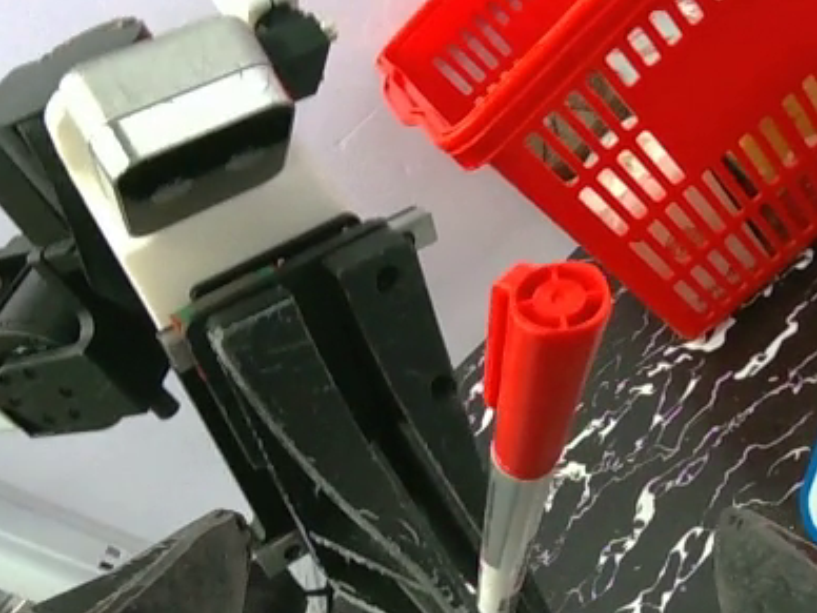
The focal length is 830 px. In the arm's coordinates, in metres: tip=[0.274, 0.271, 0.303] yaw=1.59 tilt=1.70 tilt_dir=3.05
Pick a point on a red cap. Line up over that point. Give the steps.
Red cap: pixel (548, 308)
Spot straight below the gripper: (485, 533)
Offset right in the picture ≈ 0.045 m
Offset up in the picture ≈ -0.019 m (as if seen from straight overhead; perspective puts the point's pixel above the landing spot)
Picture right, in the arm's axes = (cos(yaw), sin(yaw)) = (cos(1.59), sin(1.59)) = (-0.019, 1.000)
Picture up, in the arm's axes = (-sin(yaw), cos(yaw)) = (-1.000, -0.019)
Move = offset right × picture right + offset up × picture up = 0.045 × (-0.019, 1.000) + (-0.019) × (-1.000, -0.019) = (0.018, 0.045) m
New position = tip + move = (0.274, 0.271) + (0.018, 0.045) = (0.292, 0.316) m
Distance to move = √(0.018² + 0.045²) = 0.048 m
Lined up already (within 0.02 m)? 0.048 ≥ 0.02, so no
